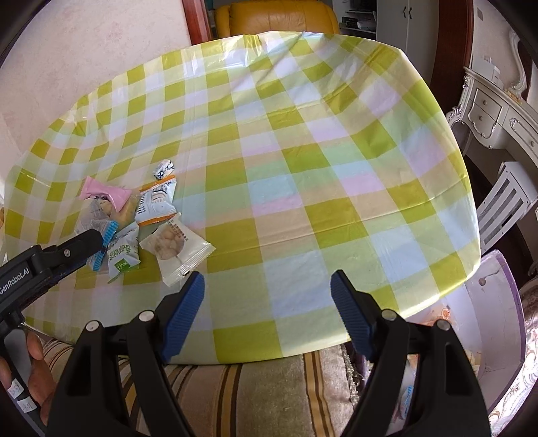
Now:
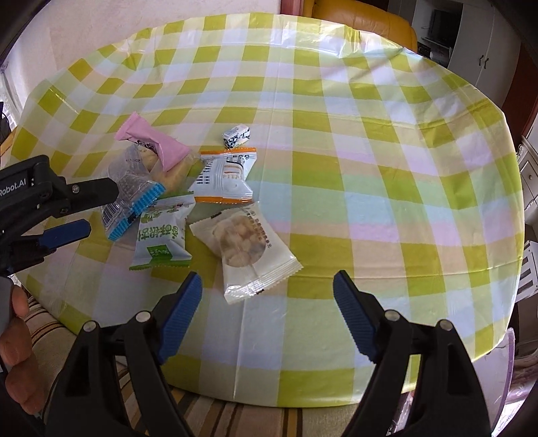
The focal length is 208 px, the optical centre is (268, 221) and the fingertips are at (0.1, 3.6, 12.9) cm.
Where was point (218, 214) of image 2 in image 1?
[155, 229]
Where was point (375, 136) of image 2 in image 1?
[280, 125]
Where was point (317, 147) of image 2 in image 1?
[226, 155]
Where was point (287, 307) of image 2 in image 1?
[209, 280]
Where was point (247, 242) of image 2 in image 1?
[173, 242]
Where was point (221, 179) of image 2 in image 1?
[152, 205]
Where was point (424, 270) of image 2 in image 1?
[335, 222]
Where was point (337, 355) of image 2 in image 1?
[257, 310]
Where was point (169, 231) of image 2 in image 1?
[123, 248]
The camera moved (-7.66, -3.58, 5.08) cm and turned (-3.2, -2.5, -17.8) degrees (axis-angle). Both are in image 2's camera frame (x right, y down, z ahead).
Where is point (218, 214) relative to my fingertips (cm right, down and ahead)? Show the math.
Same point in image 1: (155, 229)
Lens distortion: too large to triangulate
Estimated depth ≈ 17.7 cm
Right of the camera = (x - centre x) * depth / focal length = (218 - 268) * 17.7 / 208 = -4.3 cm
Down from the camera = (y - centre y) * depth / focal length = (214 - 221) * 17.7 / 208 = -0.6 cm
Offset = (right, down, depth) - fingertips = (-4.3, -0.6, 17.7) - (0.1, 3.6, 12.9) = (-4.4, -4.2, 4.8) cm
Between the fingers? no
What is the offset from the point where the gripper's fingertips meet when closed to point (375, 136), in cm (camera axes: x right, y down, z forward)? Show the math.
Same point in image 1: (280, 125)
Lens distortion: too large to triangulate
Estimated depth ≈ 26.3 cm
Right of the camera ≈ 16.1 cm
Down from the camera ≈ -12.8 cm
Offset = (right, down, depth) - fingertips = (16.1, -12.8, 26.3) - (0.1, 3.6, 12.9) = (16.0, -16.4, 13.4) cm
Between the fingers? no
